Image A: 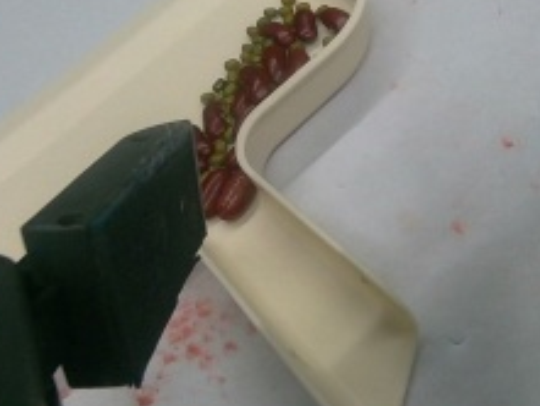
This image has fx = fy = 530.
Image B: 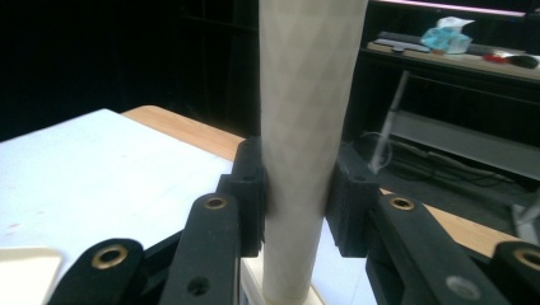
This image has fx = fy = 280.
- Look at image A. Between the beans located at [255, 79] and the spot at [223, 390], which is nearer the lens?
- The spot at [223, 390] is in front.
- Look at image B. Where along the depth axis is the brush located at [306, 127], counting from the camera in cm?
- Depth: 7.1 cm.
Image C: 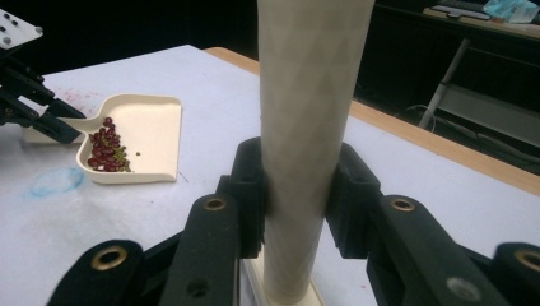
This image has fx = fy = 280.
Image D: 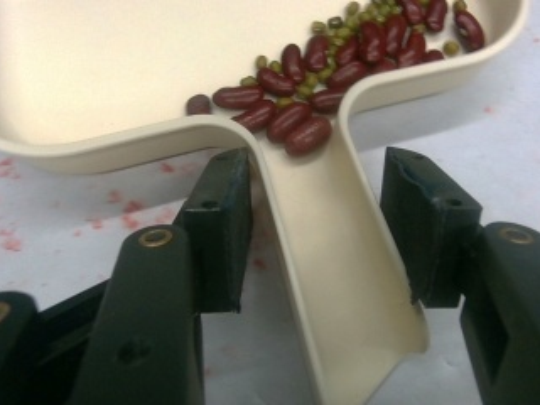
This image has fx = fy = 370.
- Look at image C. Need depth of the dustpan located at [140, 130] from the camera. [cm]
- The depth is 37.4 cm.
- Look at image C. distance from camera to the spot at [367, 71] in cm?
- Somewhere near 193.5 cm.
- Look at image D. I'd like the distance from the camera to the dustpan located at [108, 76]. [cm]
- That's 12.7 cm.
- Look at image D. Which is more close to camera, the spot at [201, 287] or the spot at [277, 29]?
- The nearer one is the spot at [201, 287].
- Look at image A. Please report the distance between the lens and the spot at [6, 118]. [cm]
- It's roughly 22.6 cm from the lens.
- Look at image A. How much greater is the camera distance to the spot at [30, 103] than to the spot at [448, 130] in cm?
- 7.6 cm.
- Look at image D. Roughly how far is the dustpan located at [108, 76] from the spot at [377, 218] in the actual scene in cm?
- I'd say 10.0 cm.
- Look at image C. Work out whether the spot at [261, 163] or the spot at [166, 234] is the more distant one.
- The spot at [166, 234] sits farther back.
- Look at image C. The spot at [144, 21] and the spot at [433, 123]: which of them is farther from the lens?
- The spot at [433, 123], by depth.
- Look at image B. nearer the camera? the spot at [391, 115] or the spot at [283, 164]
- Pretty sure it's the spot at [283, 164].
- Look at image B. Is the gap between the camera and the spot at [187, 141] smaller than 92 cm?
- yes
